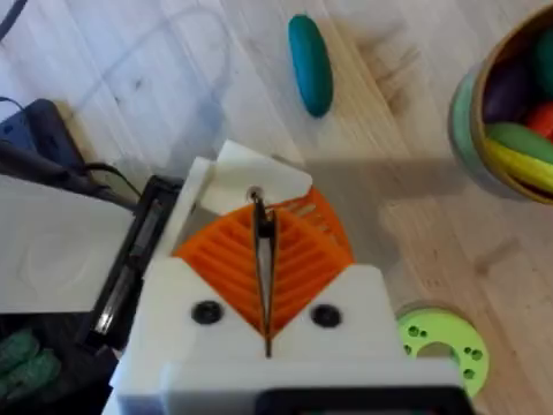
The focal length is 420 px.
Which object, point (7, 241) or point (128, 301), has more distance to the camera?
Point (128, 301).

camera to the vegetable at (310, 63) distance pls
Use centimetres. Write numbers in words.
Thirty-six centimetres.

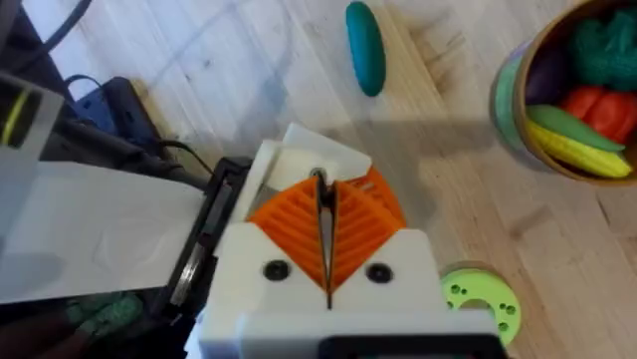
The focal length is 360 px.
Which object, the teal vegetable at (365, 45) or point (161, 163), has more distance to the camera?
The teal vegetable at (365, 45).

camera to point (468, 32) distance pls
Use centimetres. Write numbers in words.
Thirty-six centimetres.

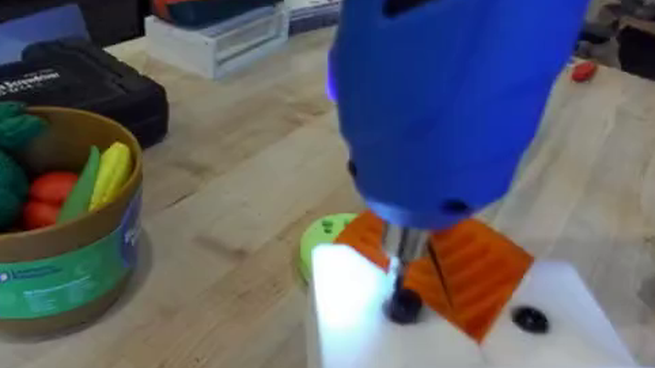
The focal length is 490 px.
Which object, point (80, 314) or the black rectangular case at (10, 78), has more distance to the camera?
The black rectangular case at (10, 78).

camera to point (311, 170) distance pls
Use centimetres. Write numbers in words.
Fifty centimetres.

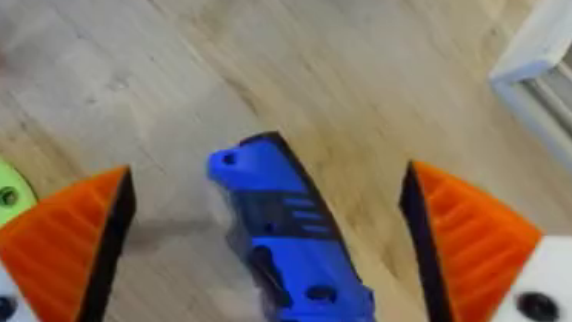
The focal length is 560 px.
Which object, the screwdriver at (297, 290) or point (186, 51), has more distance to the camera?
Point (186, 51).

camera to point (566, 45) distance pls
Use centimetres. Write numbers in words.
Thirty-six centimetres.

